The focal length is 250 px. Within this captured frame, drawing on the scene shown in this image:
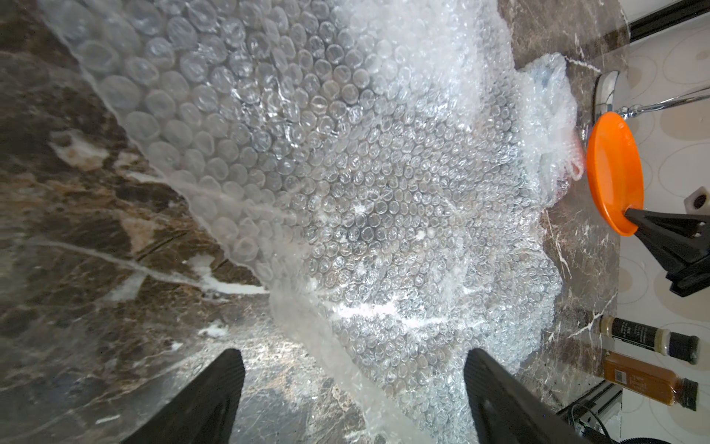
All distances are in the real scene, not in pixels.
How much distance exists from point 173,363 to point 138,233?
6.0 centimetres

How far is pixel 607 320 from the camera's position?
0.461m

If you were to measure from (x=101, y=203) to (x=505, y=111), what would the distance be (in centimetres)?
29.7

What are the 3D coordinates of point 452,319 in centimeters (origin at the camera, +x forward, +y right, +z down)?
(23.0, 9.3, 8.4)

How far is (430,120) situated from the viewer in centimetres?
18.3

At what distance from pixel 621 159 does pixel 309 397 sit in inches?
19.45

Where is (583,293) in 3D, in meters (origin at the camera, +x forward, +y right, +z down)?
(0.414, 0.388, 0.112)

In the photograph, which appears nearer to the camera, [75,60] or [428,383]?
[75,60]

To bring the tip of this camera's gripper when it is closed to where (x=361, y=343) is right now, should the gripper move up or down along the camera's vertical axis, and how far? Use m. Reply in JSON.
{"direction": "down", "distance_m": 0.030}

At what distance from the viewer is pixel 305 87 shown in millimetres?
149

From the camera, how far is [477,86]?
0.644 feet

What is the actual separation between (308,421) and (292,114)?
0.177 m

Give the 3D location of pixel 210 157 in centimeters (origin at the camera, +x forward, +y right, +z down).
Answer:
(12.5, -7.1, -3.0)

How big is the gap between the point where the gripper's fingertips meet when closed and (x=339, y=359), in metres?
0.081

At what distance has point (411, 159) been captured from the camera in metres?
0.196

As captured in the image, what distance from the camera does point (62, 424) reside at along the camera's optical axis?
0.325 ft

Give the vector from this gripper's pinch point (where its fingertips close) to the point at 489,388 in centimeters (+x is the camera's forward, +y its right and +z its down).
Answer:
(-1.6, 4.4, -0.1)

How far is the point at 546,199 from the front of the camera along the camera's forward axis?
27.7 cm

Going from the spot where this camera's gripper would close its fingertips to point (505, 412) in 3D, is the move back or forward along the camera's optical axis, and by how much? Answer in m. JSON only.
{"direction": "back", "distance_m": 0.024}

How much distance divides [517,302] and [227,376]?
317 mm

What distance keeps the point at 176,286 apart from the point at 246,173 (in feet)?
0.202

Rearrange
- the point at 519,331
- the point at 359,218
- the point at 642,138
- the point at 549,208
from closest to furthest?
the point at 359,218, the point at 519,331, the point at 549,208, the point at 642,138

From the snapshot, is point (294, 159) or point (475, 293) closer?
point (294, 159)

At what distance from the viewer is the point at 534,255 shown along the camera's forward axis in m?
0.311

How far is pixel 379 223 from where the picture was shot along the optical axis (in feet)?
0.598

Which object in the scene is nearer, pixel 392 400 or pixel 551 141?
pixel 392 400

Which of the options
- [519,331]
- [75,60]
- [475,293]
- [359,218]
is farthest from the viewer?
[519,331]
